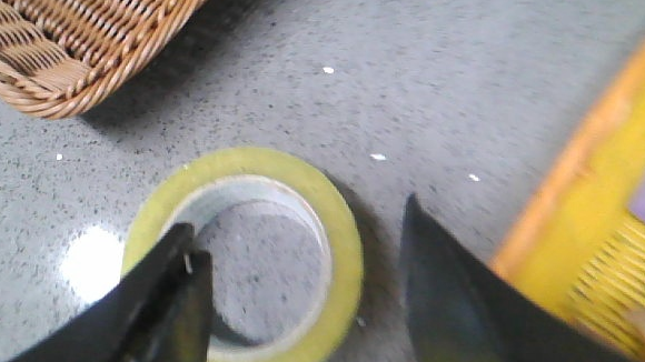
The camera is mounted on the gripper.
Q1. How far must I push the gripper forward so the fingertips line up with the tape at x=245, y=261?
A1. 15.0 cm

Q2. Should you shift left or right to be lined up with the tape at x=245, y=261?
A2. Left

